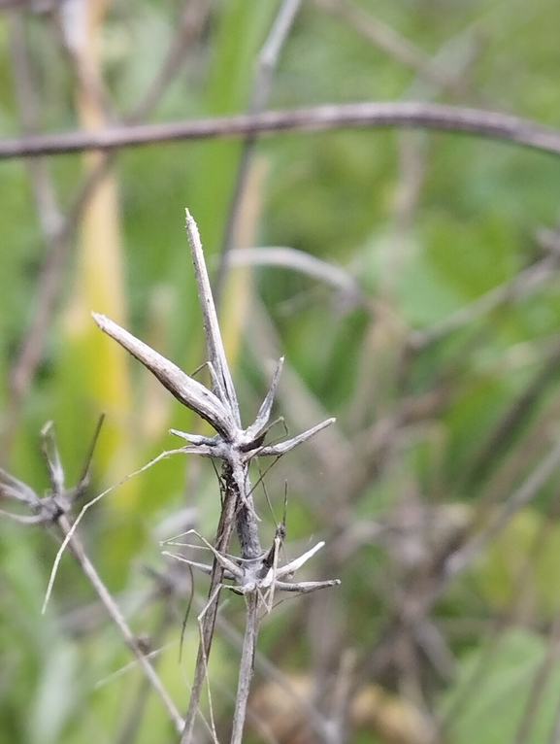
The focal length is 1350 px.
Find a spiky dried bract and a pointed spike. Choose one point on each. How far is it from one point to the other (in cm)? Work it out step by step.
Spiky dried bract: at (172, 378), depth ≈ 17.2 cm
Pointed spike: at (211, 321), depth ≈ 17.8 cm
Offset across the image ≈ 0.9 cm
Depth offset = 17.8 - 17.2 = 0.6 cm
Straight-line distance = √(offset across the image² + depth offset²) = √(0.9² + 0.6²) = 1.1 cm
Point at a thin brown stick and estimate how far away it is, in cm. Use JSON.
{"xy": [120, 624], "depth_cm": 20.2}
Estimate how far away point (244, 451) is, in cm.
17.7
